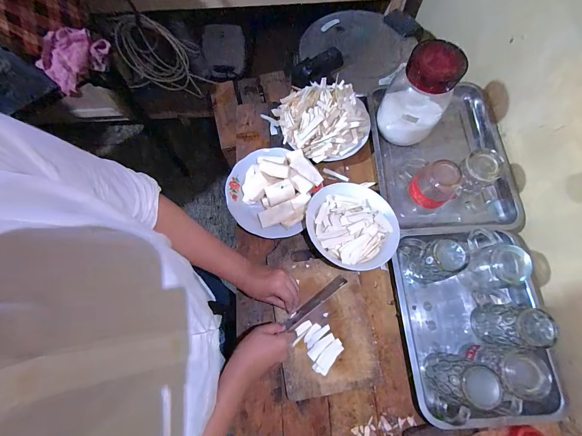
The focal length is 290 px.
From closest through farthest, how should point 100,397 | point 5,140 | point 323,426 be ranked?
point 100,397, point 5,140, point 323,426

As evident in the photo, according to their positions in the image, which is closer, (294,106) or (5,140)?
(5,140)

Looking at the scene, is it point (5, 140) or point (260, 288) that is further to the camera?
point (260, 288)

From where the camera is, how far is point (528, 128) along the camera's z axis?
598 millimetres

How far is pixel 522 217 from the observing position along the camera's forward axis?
603 mm

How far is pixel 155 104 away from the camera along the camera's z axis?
152.6 cm

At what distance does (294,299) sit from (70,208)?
37.8 cm

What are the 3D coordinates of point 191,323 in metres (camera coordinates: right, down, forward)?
(-0.101, 0.107, 0.291)

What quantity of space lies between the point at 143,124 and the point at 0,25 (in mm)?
849

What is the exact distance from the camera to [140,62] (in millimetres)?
1294

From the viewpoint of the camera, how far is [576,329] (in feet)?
1.665

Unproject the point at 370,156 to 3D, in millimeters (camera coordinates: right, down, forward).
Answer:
(195, -151, 704)

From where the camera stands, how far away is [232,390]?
42.2cm

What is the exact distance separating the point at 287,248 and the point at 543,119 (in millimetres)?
568

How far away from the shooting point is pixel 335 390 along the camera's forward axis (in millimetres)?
519

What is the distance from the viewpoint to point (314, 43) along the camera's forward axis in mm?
975

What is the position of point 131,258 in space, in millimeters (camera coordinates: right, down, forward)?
(-135, 34, 243)

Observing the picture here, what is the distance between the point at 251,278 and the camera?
20.51 inches

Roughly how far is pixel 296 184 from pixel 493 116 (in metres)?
0.508

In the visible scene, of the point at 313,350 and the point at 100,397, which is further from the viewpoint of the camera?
the point at 313,350

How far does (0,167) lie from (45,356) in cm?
13.2

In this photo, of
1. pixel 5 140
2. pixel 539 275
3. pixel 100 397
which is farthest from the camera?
pixel 539 275

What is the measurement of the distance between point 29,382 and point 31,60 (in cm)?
112.7
